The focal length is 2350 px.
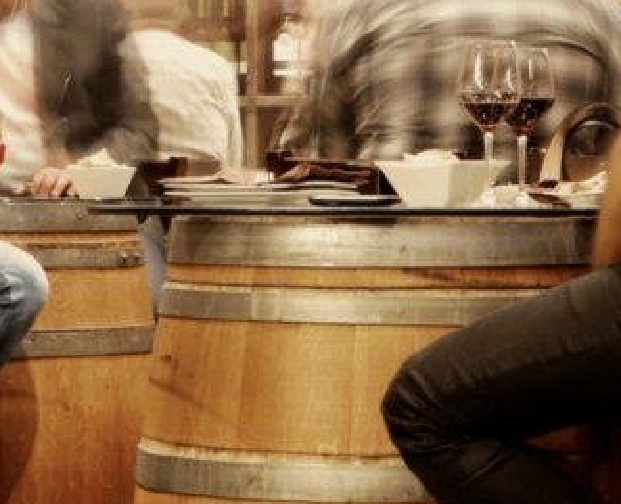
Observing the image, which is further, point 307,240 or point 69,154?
point 69,154

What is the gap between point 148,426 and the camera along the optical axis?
9.53 feet

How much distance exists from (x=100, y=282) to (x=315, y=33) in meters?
0.70

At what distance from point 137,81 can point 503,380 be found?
356 centimetres

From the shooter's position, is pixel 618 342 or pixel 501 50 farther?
pixel 501 50

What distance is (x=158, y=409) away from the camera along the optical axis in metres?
2.88

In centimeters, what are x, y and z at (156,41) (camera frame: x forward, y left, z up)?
(687, 45, 62)

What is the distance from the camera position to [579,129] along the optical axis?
3433 millimetres

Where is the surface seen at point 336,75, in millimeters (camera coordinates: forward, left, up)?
(4443, -49, 333)

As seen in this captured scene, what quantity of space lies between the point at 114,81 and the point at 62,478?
1.87 metres

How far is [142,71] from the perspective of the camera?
607 centimetres

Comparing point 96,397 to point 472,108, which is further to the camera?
point 96,397

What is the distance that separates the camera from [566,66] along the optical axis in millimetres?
4390

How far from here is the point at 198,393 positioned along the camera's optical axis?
2.81 m

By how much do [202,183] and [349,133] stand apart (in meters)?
1.39

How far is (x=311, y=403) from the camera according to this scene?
108 inches

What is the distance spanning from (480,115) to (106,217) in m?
1.34

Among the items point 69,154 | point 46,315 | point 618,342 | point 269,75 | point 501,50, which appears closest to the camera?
point 618,342

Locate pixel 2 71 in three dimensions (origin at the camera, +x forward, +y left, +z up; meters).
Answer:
(5.77, 0.76, 0.44)

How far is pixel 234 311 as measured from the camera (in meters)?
2.78

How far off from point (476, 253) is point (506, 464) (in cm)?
28

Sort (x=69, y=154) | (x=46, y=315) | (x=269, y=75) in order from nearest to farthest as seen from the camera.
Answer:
1. (x=46, y=315)
2. (x=69, y=154)
3. (x=269, y=75)

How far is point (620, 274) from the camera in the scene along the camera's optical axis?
2.58m
